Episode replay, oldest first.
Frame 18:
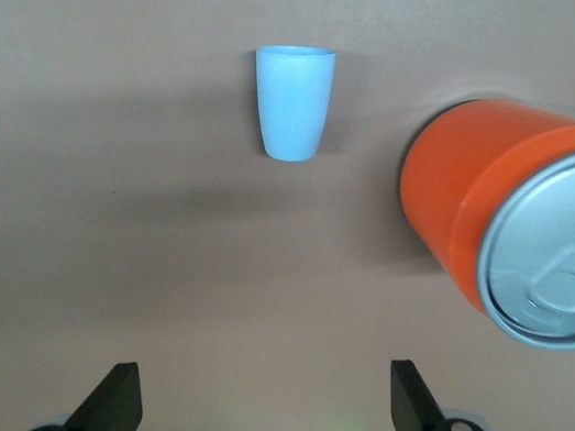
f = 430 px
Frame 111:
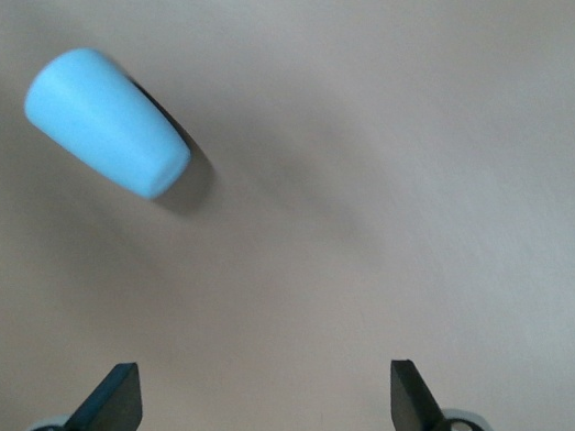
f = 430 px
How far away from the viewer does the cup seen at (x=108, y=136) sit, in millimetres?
300 mm

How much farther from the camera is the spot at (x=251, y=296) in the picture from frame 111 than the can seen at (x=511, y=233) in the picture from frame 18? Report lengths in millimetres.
64 mm

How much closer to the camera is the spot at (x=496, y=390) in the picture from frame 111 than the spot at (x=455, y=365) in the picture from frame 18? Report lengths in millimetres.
265 mm

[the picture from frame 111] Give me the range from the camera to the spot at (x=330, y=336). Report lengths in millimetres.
355 mm

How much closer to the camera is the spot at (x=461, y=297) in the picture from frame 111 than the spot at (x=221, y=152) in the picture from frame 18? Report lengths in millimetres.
154 mm

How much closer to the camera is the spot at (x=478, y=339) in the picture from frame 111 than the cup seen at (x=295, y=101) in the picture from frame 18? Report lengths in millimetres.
69 mm

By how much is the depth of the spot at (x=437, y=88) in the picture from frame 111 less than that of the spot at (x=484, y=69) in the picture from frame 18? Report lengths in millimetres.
133 mm

